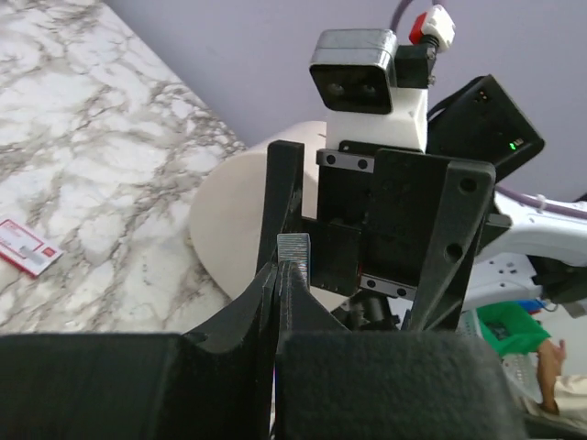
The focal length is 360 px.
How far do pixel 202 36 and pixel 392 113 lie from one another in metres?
0.64

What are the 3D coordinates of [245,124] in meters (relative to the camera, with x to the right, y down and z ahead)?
(-0.112, -0.218, 0.780)

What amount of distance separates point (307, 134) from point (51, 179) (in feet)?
1.07

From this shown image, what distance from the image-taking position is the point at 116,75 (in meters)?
0.61

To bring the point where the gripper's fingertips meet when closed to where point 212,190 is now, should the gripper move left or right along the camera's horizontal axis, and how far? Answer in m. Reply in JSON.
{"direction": "left", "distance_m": 0.097}

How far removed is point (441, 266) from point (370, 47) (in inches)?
4.39

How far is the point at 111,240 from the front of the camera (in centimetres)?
45.7

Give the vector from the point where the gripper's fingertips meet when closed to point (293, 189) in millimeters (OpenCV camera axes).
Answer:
(5, -39, 60)

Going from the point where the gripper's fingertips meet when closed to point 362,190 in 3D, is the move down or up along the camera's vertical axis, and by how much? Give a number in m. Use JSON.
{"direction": "up", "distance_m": 0.040}

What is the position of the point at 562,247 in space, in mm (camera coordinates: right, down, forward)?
(278, 24, 372)

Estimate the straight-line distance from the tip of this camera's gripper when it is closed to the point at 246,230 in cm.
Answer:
30.3

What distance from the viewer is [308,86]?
2.297 feet

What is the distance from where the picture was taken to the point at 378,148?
0.21 m

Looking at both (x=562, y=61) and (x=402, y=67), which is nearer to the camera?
(x=402, y=67)

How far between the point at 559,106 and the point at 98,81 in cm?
77.0

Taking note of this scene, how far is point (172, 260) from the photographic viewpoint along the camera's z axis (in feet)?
1.65

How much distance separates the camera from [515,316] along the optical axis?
96.8cm

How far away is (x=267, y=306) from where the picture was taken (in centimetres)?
9.8

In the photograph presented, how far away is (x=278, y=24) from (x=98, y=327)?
57.9 cm

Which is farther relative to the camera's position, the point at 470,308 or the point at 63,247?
the point at 470,308

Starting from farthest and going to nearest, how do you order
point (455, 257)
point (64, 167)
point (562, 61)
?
1. point (562, 61)
2. point (64, 167)
3. point (455, 257)

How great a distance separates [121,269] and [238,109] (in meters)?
0.45

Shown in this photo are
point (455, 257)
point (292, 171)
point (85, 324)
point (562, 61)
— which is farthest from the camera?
point (562, 61)

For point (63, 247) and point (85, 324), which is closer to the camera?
point (85, 324)

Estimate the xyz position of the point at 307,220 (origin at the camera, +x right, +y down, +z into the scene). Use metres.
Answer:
(0.007, -0.003, 0.234)

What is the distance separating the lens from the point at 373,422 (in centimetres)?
2.9

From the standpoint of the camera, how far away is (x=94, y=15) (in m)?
0.65
